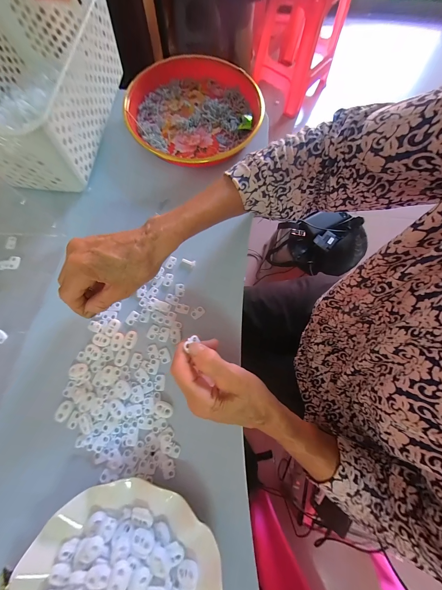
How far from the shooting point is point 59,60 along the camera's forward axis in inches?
16.46

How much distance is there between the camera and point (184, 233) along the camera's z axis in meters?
0.235

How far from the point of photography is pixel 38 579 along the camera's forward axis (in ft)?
0.667

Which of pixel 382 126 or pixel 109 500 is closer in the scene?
pixel 382 126

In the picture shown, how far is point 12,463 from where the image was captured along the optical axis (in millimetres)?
249

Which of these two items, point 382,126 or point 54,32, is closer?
point 382,126

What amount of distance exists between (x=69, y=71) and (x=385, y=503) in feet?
2.057

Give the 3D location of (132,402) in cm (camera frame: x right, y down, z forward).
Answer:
(-10.3, 12.5, 26.3)

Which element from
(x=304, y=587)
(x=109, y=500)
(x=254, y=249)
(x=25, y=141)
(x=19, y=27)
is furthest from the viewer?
(x=254, y=249)

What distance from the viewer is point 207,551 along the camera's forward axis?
210 mm

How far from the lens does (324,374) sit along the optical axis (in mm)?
361

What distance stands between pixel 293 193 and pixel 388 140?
9.4 cm

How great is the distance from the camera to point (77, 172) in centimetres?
32.2

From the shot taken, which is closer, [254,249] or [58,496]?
[58,496]

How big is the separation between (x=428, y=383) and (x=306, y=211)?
0.780 feet

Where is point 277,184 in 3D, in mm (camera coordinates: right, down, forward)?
(64, -124, 253)

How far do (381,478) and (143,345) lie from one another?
0.319 m

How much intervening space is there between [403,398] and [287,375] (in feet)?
0.989

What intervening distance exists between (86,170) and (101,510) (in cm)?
42.4

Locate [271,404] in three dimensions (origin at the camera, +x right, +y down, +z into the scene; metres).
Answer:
(0.050, 0.109, 0.226)

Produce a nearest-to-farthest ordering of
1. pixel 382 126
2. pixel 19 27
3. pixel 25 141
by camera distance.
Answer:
pixel 382 126, pixel 25 141, pixel 19 27

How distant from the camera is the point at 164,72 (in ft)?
1.304

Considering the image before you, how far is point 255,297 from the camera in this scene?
45.3cm
